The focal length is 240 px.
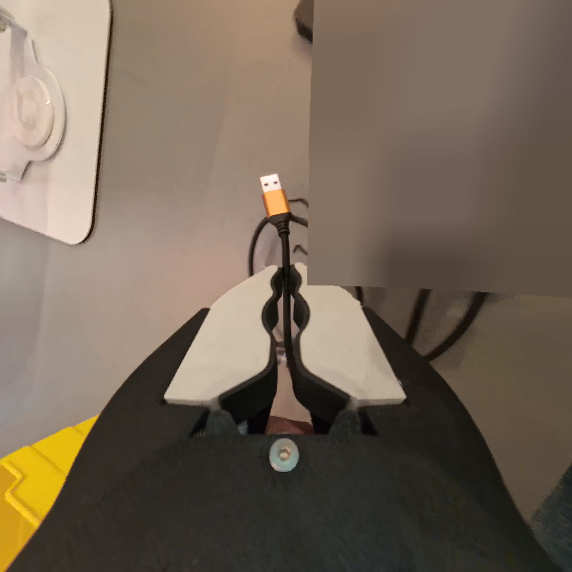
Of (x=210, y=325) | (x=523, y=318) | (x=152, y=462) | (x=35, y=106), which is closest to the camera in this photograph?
(x=152, y=462)

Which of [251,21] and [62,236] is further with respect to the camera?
[62,236]

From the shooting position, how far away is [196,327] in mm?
85

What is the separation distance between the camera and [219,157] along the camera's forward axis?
0.189 metres

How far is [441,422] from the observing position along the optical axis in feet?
0.190

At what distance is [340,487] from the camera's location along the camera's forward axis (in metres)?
0.044

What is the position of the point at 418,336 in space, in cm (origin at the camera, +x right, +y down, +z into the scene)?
(8.6, 3.3, 15.8)

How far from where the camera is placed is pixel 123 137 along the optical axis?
0.714 ft

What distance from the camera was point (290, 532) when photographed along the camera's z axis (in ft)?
0.130

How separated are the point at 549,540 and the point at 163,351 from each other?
0.905 feet

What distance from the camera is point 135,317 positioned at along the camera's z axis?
0.238m

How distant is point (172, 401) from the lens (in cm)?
6.3

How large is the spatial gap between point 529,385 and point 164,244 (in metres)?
0.277

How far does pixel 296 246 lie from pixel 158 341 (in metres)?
0.163

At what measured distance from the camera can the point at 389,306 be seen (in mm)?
161

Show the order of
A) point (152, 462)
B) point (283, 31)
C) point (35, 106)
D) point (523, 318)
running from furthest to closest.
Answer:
1. point (35, 106)
2. point (283, 31)
3. point (523, 318)
4. point (152, 462)

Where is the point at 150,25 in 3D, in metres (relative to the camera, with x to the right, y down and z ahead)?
(-0.109, -0.208, 0.195)

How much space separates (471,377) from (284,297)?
0.129 metres

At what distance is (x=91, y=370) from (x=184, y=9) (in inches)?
13.52

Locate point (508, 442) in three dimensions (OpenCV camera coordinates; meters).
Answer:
(0.135, 0.095, 0.148)

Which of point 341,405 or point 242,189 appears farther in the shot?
point 242,189

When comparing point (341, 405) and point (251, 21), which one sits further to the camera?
point (251, 21)

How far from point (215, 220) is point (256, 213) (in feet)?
0.120
